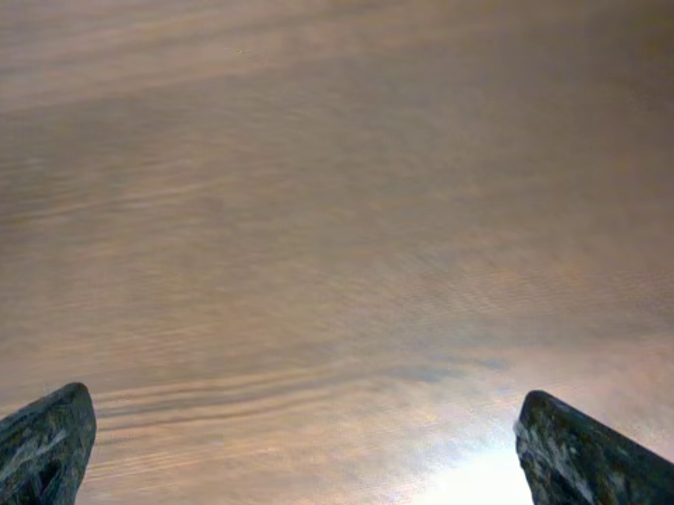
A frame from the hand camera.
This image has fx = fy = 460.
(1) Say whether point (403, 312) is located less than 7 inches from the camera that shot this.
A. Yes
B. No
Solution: B. No
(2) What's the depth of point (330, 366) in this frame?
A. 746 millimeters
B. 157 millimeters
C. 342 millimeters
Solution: C. 342 millimeters
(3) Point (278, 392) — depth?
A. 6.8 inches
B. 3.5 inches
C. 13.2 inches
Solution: C. 13.2 inches
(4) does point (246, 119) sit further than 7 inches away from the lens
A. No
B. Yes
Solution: B. Yes
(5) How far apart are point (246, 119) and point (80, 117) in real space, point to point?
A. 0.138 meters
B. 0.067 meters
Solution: A. 0.138 meters
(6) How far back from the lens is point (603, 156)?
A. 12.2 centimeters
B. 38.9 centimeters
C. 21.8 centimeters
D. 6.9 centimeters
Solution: B. 38.9 centimeters
